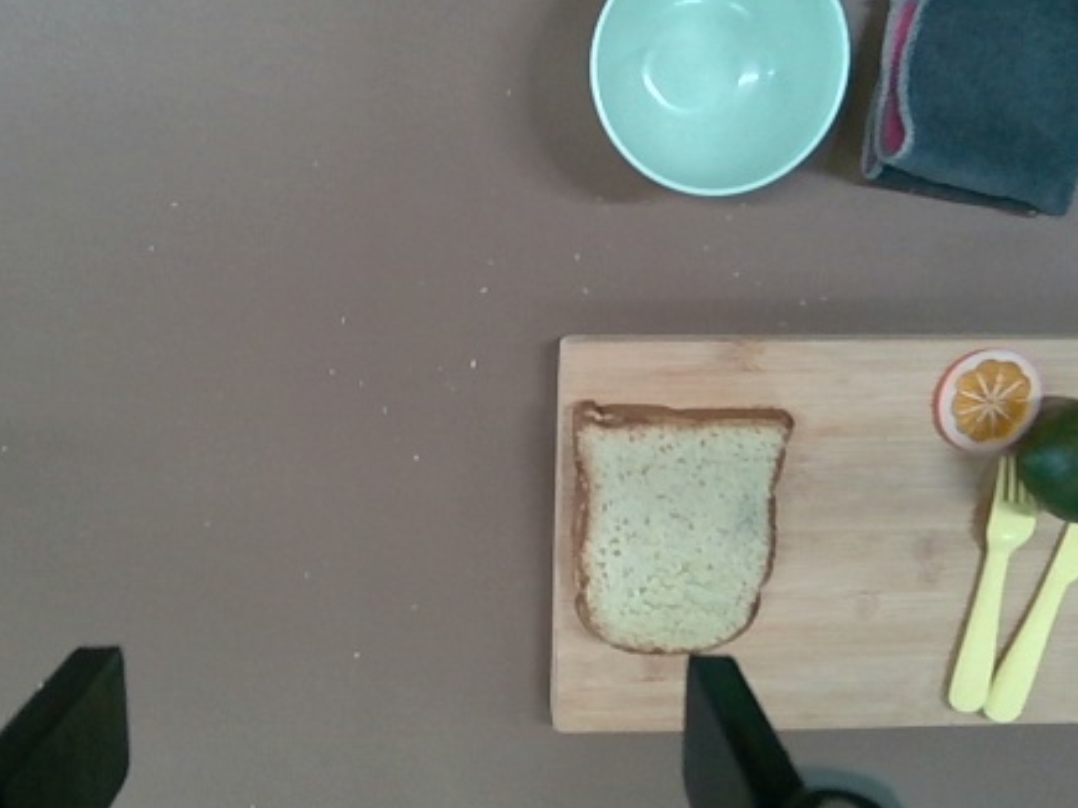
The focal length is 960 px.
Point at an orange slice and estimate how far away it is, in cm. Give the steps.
Location: (992, 392)
Endpoints: (947, 439), (1026, 360)
Size in pixels = √((1026 − 947)² + (439 − 360)²) = 112 px
Real size ≈ 5.9 cm
Depth = focal length × real size / size in pixels = 960 × 5.9 / 112 = 50.6 cm
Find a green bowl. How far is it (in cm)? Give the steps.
Location: (722, 40)
Endpoints: (591, 60), (848, 60)
Size in pixels = 848 − 591 = 257 px
Real size ≈ 11.6 cm
Depth = focal length × real size / size in pixels = 960 × 11.6 / 257 = 43.3 cm
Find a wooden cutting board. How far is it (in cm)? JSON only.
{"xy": [848, 648], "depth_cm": 55.2}
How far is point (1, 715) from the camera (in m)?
0.569
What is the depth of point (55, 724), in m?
0.126
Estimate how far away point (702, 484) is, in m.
0.508
